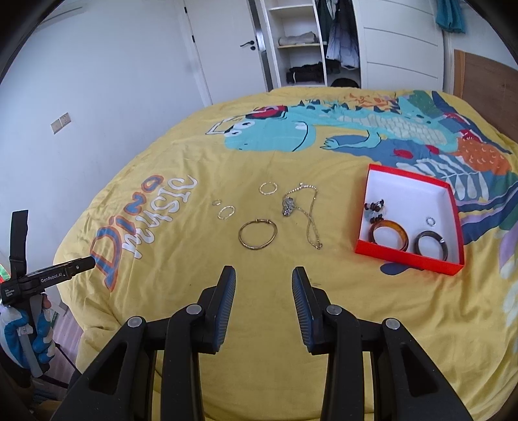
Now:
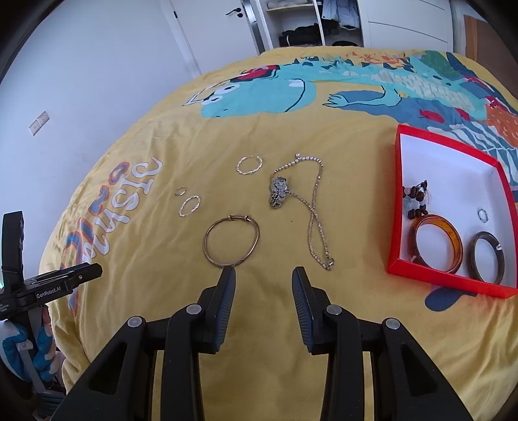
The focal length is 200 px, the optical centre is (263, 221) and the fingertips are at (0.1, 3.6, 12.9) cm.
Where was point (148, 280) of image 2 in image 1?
[197, 258]
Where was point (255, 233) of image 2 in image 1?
[274, 230]
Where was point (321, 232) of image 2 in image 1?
[315, 229]
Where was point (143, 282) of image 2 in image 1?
[192, 259]
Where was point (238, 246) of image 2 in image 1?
[263, 236]
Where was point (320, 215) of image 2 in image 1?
[314, 220]
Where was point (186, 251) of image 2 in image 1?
[226, 240]
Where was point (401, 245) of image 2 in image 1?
[364, 237]
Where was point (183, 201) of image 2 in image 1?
[220, 209]
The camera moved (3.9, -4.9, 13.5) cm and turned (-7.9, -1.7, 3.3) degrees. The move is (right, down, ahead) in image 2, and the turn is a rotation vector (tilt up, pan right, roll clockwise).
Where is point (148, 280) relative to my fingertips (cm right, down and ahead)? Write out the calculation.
In image 1: (197, 258)
Lens distortion: too large to triangulate
Estimated depth ≈ 21.7 cm
Right of the camera ≈ -14.7 cm
Down from the camera ≈ 7.7 cm
Offset = (right, down, depth) - fingertips = (-14.7, 7.7, 21.7) - (0.1, 3.6, 12.9) = (-14.8, 4.1, 8.8) cm
Is that point where the fingertips would close? no
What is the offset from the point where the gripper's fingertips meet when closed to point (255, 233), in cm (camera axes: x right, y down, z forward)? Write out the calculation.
In image 1: (274, 230)
Lens distortion: small
With the camera's turn undone = (274, 230) rotated by (7.9, 1.7, -3.3) degrees = (280, 202)
Shift in y = 202 - 233 = -31 px
Pixels from centre = 202 - 221 = -19 px
Depth = (focal length × move down - pixels from centre × move ahead) / shift = (200 × (-4.9) - (-19) × 13.5) / (-31) = (-980 - (-256.5)) / (-31) = -723.5 / (-31) = 23.3 cm
Right of the camera = (x - centre x) × depth / focal length = (255 - 263) × 23.3 / 200 = -0.9 cm
Down from the camera = (y - centre y) × depth / focal length = (233 - 221) × 23.3 / 200 = 1.4 cm
Offset = (right, down, depth) - fingertips = (-0.9, 1.4, 23.3) - (0.1, 3.6, 12.9) = (-1.0, -2.2, 10.4) cm
Is that point where the fingertips would close? no
